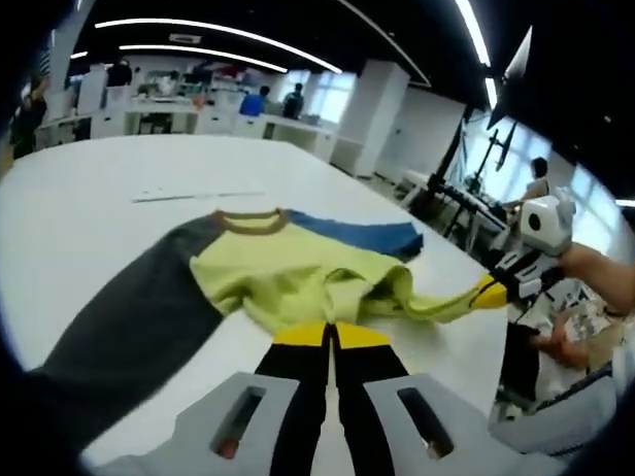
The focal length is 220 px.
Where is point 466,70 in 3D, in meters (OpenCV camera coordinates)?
(2.458, -2.814, 2.184)

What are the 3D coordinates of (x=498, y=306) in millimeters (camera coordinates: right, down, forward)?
(215, 85, 185)

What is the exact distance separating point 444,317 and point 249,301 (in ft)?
0.79

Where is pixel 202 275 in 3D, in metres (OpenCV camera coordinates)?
(-0.132, 0.043, 0.223)

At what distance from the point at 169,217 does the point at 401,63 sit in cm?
465.1

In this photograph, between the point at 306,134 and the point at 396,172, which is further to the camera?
the point at 396,172

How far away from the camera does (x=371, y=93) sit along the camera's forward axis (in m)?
3.41

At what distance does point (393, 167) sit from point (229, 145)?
4.32 metres

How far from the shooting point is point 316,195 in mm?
559

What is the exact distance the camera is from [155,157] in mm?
468

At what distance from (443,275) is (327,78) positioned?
558.8 cm

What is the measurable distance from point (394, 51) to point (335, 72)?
186.6 centimetres

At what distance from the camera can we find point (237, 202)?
15.90 inches

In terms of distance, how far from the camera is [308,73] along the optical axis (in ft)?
15.12

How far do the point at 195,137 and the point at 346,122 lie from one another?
3826 millimetres

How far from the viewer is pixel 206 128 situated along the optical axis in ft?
5.93

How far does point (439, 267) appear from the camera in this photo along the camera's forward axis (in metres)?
0.43

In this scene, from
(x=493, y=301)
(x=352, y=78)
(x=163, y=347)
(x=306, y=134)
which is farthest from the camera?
(x=352, y=78)

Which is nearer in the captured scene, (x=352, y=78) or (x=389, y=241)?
(x=389, y=241)

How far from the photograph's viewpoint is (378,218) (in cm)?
55.2

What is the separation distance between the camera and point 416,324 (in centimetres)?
26.6

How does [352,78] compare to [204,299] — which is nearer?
[204,299]

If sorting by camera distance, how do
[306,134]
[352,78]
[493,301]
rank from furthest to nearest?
1. [352,78]
2. [306,134]
3. [493,301]
